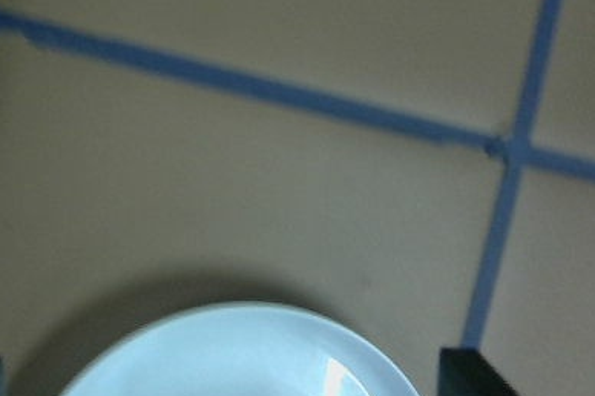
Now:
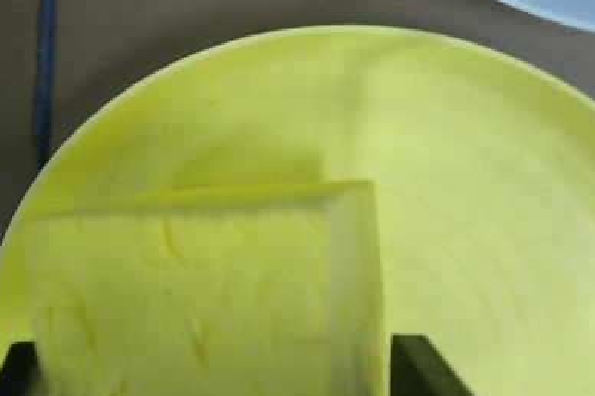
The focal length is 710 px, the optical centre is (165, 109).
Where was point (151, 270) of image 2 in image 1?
out of view
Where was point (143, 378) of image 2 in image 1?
out of view
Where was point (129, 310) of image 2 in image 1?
out of view
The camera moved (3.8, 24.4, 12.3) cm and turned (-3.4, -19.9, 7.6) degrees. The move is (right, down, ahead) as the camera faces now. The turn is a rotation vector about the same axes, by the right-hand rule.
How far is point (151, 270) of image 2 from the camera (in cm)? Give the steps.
Same point in image 1: out of view, so can't triangulate
Depth ≈ 13.8 cm
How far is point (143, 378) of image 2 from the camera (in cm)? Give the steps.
Same point in image 1: out of view, so can't triangulate
Depth ≈ 13.9 cm
